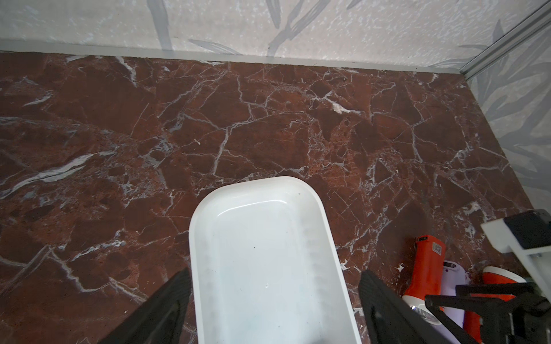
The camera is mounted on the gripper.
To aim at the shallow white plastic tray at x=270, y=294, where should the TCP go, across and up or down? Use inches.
Left 0.2 in, then down 6.8 in
